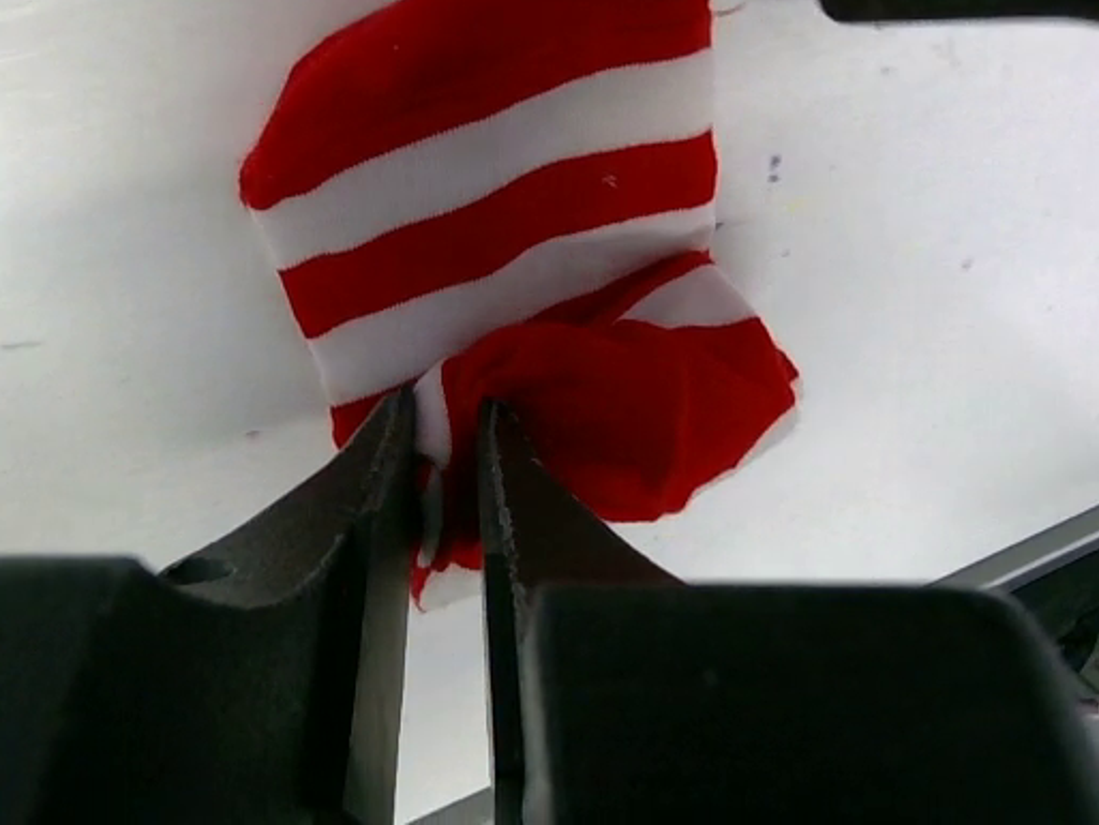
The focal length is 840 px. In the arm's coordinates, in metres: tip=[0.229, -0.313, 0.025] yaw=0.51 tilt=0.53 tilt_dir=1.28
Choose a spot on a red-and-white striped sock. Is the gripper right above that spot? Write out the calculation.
Red-and-white striped sock: pixel (478, 181)
Spot straight below the gripper: (449, 415)
Error right in the image ≈ 0.009 m
Error up in the image ≈ 0.039 m
Image right, in the arm's axes = (cos(yaw), sin(yaw)) = (cos(0.51), sin(0.51)) = (0.873, 0.488)
Image up, in the arm's axes = (-sin(yaw), cos(yaw)) = (-0.488, 0.873)
Move = error right · image right + error up · image up = 0.009 · (0.873, 0.488) + 0.039 · (-0.488, 0.873) = (-0.011, 0.038) m
Goal = tip + move = (0.229, -0.313) + (-0.011, 0.038) = (0.218, -0.275) m
Length of the move = √((-0.011)² + 0.038²) = 0.040 m
Lined up (within 0.02 m)? 0.040 ≥ 0.02, so no
